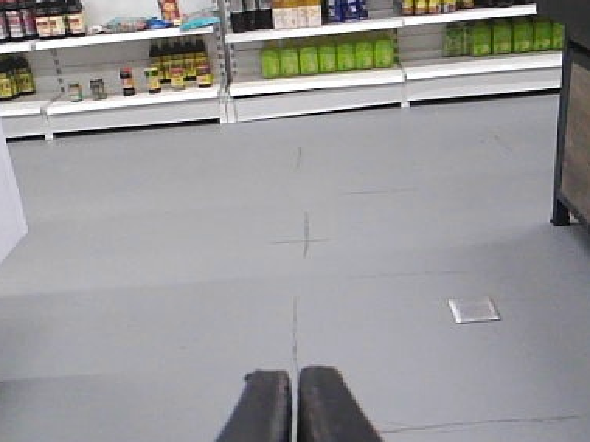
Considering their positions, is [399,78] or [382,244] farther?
[399,78]

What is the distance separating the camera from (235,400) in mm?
1752

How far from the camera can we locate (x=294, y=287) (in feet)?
7.351

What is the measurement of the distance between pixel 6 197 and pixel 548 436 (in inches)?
51.99

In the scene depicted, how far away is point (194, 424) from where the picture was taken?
5.531 ft

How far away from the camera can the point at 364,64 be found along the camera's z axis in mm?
4107

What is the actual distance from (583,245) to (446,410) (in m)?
0.921

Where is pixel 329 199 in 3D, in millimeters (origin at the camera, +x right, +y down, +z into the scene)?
(129, -81, 2880)

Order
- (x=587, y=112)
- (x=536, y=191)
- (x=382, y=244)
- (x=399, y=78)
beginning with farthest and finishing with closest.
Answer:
(x=399, y=78) → (x=536, y=191) → (x=382, y=244) → (x=587, y=112)

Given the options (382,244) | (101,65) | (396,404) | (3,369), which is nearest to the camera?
(396,404)

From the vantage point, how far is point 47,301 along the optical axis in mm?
2300

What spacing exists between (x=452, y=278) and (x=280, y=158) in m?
1.348

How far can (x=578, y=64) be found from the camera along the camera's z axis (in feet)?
7.111

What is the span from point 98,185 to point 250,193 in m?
0.713

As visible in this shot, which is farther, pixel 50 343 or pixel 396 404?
pixel 50 343

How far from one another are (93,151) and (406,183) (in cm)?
161.7

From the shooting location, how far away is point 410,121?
3.723m

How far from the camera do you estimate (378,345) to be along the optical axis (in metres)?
1.923

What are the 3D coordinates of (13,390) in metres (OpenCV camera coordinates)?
(-0.689, 0.415, 1.874)

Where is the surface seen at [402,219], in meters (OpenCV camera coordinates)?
(0.368, -0.005, 2.636)

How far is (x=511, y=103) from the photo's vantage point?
3.844m

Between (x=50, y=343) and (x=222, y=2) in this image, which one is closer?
(x=50, y=343)

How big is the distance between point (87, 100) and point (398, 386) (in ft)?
9.427
